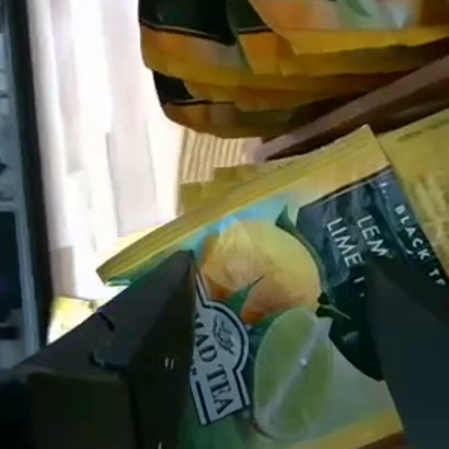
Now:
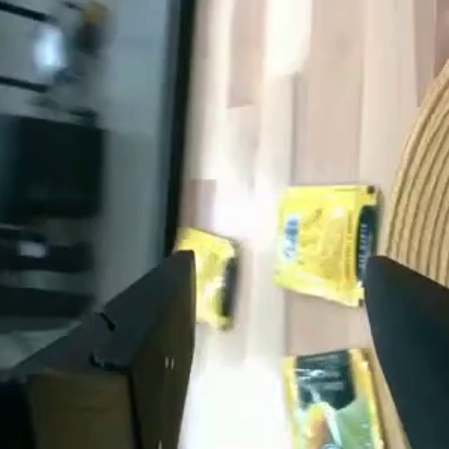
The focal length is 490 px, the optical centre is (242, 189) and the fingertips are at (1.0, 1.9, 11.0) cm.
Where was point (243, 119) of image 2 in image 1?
[80, 183]
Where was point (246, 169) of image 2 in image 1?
[89, 230]
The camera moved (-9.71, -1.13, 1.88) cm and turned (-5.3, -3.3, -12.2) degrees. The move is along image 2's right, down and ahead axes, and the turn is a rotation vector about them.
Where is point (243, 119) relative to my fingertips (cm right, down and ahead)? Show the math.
In image 1: (80, 183)
Lens distortion: small
With the camera's turn undone = (80, 183) rotated by (5.3, 3.3, 12.2) degrees = (119, 107)
Parallax in x = 119 - 243 = -124 px
Pixels from centre = 119 - 242 = -123 px
Depth = (focal length * move right - pixels from centre * move ahead) / parallax = (490 * (-9.71) - (-123) * 1.88) / (-124) = (-4757.9 - (-231.24)) / (-124) = -4526.66 / (-124) = 36.5 cm
Right of the camera = (x - centre x) * depth / focal length = (243 - 242) * 36.5 / 490 = 0.1 cm
Down from the camera = (y - centre y) * depth / focal length = (119 - 189) * 36.5 / 490 = -5.2 cm
From the fingertips = (right, down, depth) - fingertips = (0.1, -5.2, 36.5) - (1.0, 1.9, 11.0) = (-0.9, -7.1, 25.5) cm
Would the fingertips close on that exact spot? no
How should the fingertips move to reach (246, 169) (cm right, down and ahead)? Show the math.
In image 1: (89, 230)
Lens distortion: small
With the camera's turn undone = (89, 230) rotated by (5.3, 3.3, 12.2) degrees = (119, 155)
Parallax in x = 119 - 246 = -127 px
Pixels from centre = 119 - 242 = -123 px
Depth = (focal length * move right - pixels from centre * move ahead) / parallax = (490 * (-9.71) - (-123) * 1.88) / (-127) = (-4757.9 - (-231.24)) / (-127) = -4526.66 / (-127) = 35.6 cm
Right of the camera = (x - centre x) * depth / focal length = (246 - 242) * 35.6 / 490 = 0.3 cm
Down from the camera = (y - centre y) * depth / focal length = (169 - 189) * 35.6 / 490 = -1.5 cm
From the fingertips = (right, down, depth) - fingertips = (0.3, -1.5, 35.6) - (1.0, 1.9, 11.0) = (-0.7, -3.4, 24.6) cm
Would the fingertips close on that exact spot? no
